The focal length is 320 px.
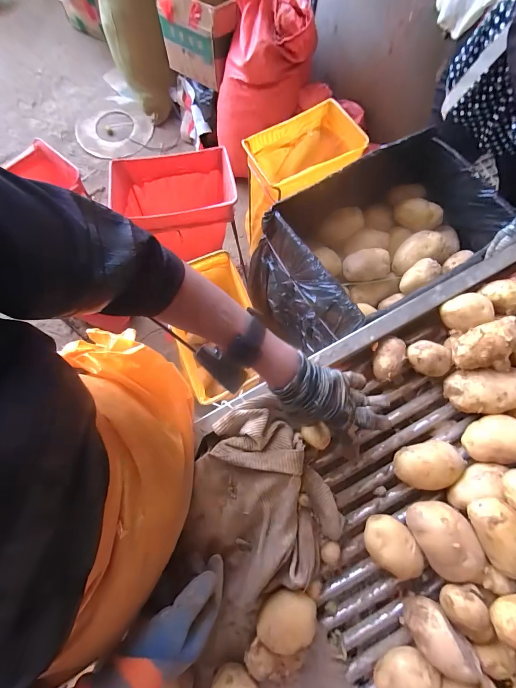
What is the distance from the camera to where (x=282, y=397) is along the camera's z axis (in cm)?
39.1

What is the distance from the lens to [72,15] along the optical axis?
70.90 inches

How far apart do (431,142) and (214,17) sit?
95.3cm

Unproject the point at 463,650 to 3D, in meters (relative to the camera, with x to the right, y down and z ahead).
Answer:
(0.241, 0.362, 0.386)

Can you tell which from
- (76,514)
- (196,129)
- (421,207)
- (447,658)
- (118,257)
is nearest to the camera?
(76,514)

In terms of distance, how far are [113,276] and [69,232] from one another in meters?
0.046

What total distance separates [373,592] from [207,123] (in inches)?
65.79

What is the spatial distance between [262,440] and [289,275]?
13.97 inches

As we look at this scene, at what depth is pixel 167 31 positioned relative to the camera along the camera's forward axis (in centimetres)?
129.3

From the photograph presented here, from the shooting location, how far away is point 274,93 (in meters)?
1.189

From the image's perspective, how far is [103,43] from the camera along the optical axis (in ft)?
6.183

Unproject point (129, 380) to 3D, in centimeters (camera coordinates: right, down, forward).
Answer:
(-16.9, 4.9, 41.3)

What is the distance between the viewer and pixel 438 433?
50.6cm

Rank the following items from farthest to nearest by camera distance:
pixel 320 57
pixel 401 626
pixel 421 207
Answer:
pixel 320 57 > pixel 421 207 > pixel 401 626

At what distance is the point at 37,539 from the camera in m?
0.201

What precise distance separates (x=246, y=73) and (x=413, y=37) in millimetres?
546

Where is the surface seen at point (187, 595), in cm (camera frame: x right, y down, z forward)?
(-7.6, 26.8, 33.3)

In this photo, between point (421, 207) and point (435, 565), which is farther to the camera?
point (421, 207)

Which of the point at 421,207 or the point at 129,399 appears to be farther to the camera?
the point at 421,207

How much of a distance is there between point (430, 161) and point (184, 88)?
1285 mm

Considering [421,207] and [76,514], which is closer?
[76,514]

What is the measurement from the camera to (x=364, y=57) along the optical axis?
3.986 feet

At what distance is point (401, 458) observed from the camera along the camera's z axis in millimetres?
464
